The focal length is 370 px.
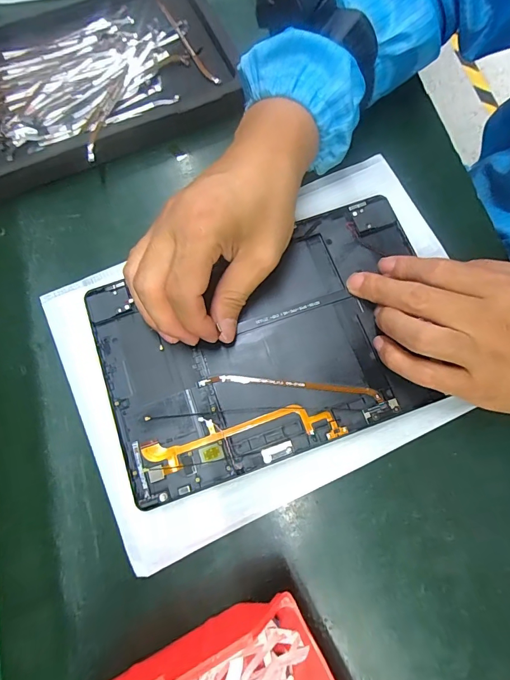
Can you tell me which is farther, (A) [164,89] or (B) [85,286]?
(A) [164,89]

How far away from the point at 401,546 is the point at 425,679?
2.69 inches

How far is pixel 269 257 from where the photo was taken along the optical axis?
237 mm

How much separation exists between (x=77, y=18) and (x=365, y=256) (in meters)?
0.325

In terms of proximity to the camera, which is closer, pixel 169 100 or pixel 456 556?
pixel 456 556

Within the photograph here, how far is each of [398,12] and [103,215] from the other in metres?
0.251

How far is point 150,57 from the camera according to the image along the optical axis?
30.5 cm

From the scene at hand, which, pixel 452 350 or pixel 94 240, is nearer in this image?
pixel 452 350

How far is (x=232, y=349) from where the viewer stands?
0.260 metres

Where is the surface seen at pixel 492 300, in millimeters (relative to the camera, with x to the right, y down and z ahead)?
(137, -23, 216)

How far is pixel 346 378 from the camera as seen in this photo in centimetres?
25.3

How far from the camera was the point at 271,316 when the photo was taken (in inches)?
10.43

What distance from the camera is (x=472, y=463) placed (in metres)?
0.241

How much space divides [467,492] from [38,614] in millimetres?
270

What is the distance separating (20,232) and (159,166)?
11.8 centimetres

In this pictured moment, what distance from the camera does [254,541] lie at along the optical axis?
0.230 meters

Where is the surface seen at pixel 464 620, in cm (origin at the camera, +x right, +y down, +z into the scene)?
(12.2, 16.3, 21.7)

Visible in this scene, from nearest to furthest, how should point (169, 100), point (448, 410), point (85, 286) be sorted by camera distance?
point (448, 410), point (85, 286), point (169, 100)

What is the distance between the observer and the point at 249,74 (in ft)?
0.816

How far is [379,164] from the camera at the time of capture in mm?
296

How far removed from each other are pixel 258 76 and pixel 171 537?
29.7 centimetres

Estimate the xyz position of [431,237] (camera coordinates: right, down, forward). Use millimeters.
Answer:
(131, -76, 279)

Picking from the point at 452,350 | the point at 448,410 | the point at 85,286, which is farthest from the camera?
the point at 85,286
